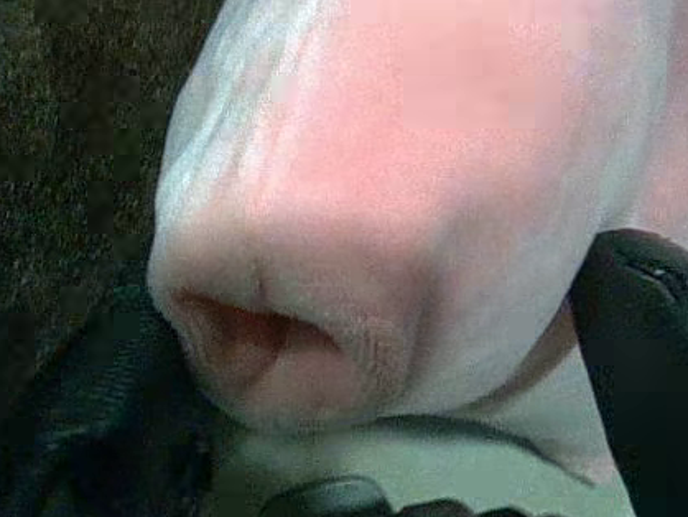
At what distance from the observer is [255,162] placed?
65 mm

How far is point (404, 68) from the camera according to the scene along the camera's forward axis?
6.9cm

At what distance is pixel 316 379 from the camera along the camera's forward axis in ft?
0.254

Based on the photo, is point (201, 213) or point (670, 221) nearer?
point (201, 213)

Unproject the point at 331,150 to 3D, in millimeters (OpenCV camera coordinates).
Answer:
(-1, -11, 65)

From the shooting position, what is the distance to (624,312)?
7.6 cm

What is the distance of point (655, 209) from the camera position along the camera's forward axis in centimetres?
11.1

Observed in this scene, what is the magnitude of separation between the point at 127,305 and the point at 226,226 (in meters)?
0.016

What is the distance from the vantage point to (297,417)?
0.083m

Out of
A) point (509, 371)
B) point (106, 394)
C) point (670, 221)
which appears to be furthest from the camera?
point (670, 221)

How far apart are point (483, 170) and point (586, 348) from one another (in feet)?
0.095

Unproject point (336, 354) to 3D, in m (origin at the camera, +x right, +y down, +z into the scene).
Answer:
(-0.001, 0.010, 0.075)

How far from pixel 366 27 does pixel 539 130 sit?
2.2 centimetres

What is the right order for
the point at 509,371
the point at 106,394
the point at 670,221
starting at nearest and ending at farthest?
the point at 106,394 < the point at 509,371 < the point at 670,221

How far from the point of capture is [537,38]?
0.073 m

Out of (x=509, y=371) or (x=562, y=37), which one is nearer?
(x=562, y=37)

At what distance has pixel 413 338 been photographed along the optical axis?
75mm

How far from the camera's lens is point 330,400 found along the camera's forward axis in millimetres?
80

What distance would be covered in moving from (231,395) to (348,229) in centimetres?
2.6

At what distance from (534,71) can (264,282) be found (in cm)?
3.7

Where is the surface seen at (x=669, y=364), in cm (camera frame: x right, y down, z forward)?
(3.4, 1.1, 7.2)

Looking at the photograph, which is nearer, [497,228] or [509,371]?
[497,228]
